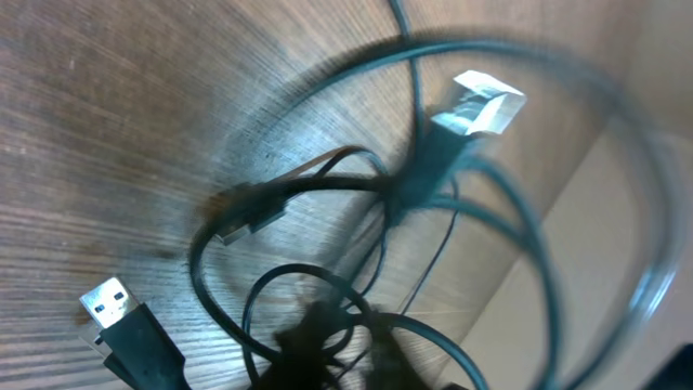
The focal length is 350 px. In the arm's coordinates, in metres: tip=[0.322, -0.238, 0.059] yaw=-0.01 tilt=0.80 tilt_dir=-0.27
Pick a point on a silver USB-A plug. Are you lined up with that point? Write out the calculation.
Silver USB-A plug: pixel (109, 301)
Going straight down, the gripper lands at: (212, 200)
Gap right in the image ≈ -0.045 m
Gap up in the image ≈ -0.017 m
Image right, in the arm's axes = (cos(yaw), sin(yaw)) = (cos(-0.01), sin(-0.01)) = (1.000, -0.010)
Image up, in the arm's axes = (-sin(yaw), cos(yaw)) = (0.010, 1.000)
Move = gap right · image right + gap up · image up = -0.045 · (1.000, -0.010) + (-0.017) · (0.010, 1.000) = (-0.045, -0.017) m
Target = tip + move = (0.322, -0.238) + (-0.045, -0.017) = (0.277, -0.255) m
Distance to move = √((-0.045)² + (-0.017)²) = 0.048 m
Lined up (within 0.02 m)? 0.048 ≥ 0.02, so no
